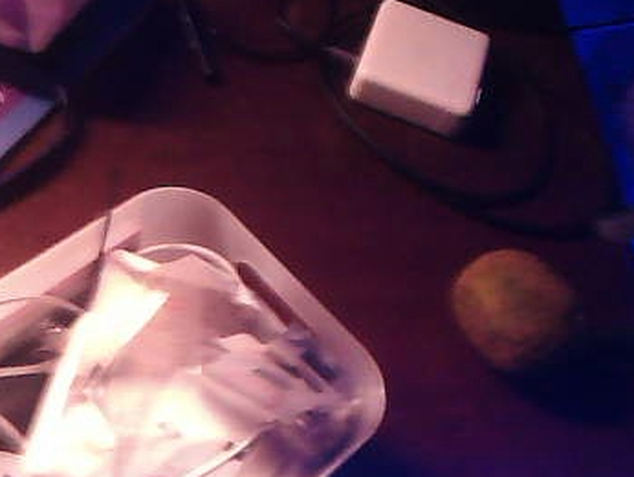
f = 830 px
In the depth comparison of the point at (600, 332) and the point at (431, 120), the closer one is the point at (600, 332).
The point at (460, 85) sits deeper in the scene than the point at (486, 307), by 10.3 centimetres.
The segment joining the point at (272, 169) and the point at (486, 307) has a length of 15.5 centimetres.
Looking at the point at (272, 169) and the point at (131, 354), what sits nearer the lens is the point at (131, 354).
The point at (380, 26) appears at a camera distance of 56.4 centimetres.
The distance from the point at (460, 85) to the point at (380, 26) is 6.6 centimetres.
